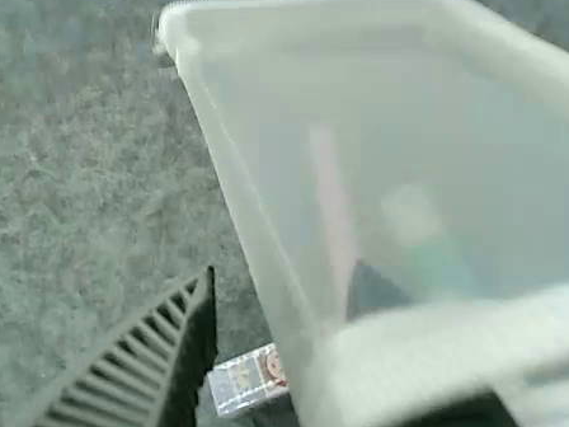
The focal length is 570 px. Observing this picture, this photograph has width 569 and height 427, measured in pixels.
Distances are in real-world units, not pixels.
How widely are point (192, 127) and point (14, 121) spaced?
0.073 metres

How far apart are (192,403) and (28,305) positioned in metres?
0.125

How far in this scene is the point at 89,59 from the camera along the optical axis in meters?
0.248

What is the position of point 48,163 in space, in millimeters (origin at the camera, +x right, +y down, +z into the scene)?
(-94, -20, 229)

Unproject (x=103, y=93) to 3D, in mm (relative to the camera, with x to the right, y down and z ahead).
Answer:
(-77, -51, 242)

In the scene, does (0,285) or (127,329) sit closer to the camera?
(127,329)

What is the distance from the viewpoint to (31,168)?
8.99 inches

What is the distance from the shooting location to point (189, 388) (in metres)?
0.103

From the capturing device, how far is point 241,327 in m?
0.206

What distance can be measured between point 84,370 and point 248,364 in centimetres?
9.7

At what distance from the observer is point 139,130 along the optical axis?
0.236 metres

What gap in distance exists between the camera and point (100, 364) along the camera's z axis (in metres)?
0.095

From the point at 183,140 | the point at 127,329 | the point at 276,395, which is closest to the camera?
the point at 127,329

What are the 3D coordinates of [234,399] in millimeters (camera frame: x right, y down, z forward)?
(-16, 59, 182)

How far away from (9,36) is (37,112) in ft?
0.140

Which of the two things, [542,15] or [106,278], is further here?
[542,15]

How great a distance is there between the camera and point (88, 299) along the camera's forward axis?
20.6cm

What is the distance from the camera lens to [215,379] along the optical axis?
0.184 m

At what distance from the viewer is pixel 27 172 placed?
0.228m

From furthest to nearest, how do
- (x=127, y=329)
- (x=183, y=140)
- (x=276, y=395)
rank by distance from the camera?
(x=183, y=140)
(x=276, y=395)
(x=127, y=329)

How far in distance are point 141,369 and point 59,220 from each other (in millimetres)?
142
